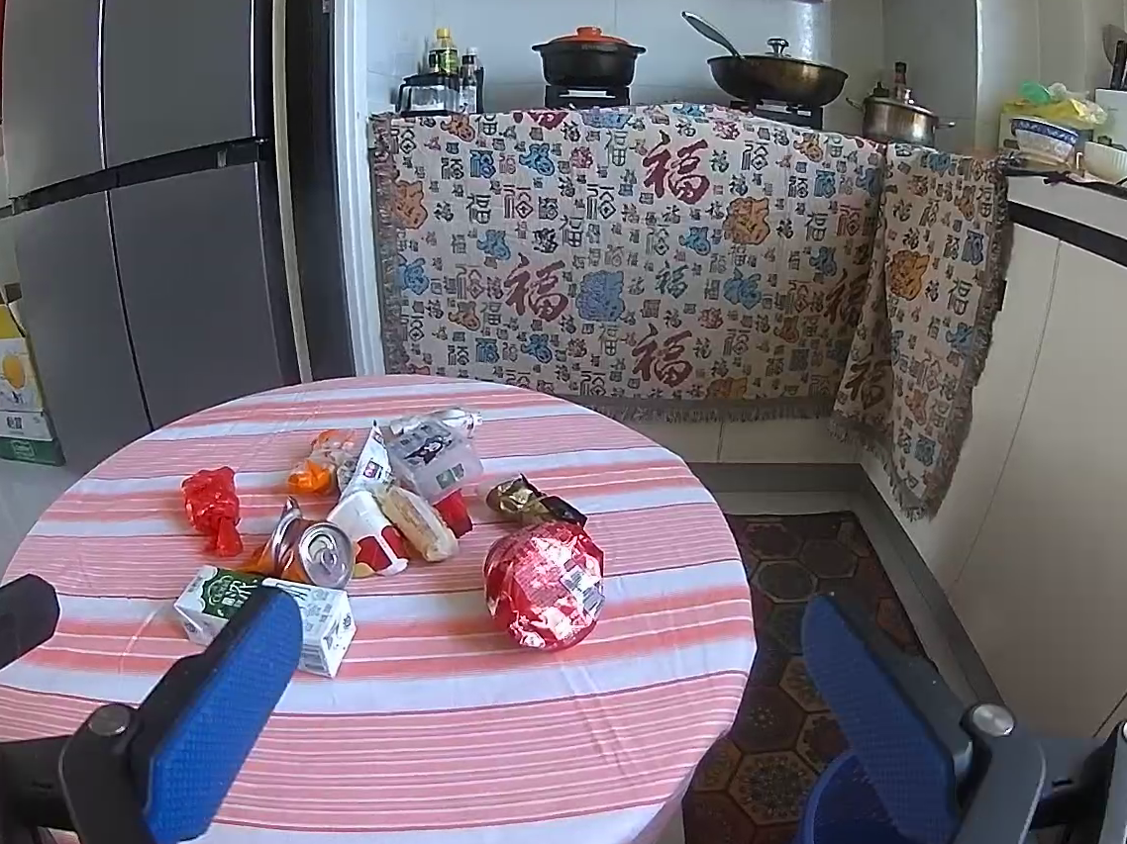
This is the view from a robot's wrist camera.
(1) teleop here, will the wrapper at (x=541, y=571) fit between the pads at 60 mm open? True or false?
Solution: false
(2) What depth would a depth sensor at the camera report for the wrapper at (x=541, y=571), in millimetres? A rough figure will do. Reply in plain English.
Solution: Around 383 mm.
(3) What's the camera's distance to the can at (x=326, y=553), in millimetres? A rough figure will do. Reply in plain English.
Solution: That's 409 mm.
